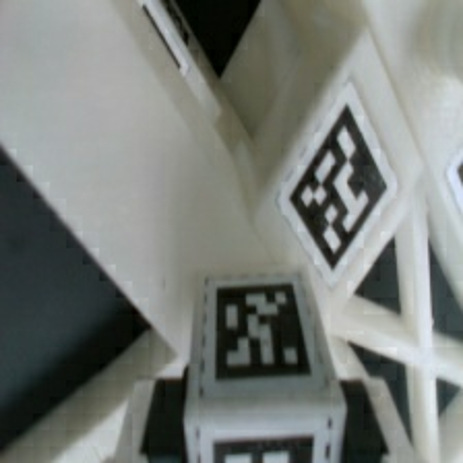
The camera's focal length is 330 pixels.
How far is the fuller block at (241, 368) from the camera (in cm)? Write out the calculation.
Real size ≈ 2.8 cm
Edges: (191, 368), (331, 368)
Size in pixels = 331 - 191 = 140 px
Distance = focal length · real size / size in pixels = 330 · 2.8 / 140 = 6.6 cm
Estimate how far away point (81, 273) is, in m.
0.190
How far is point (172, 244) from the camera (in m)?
0.086
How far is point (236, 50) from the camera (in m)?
0.173
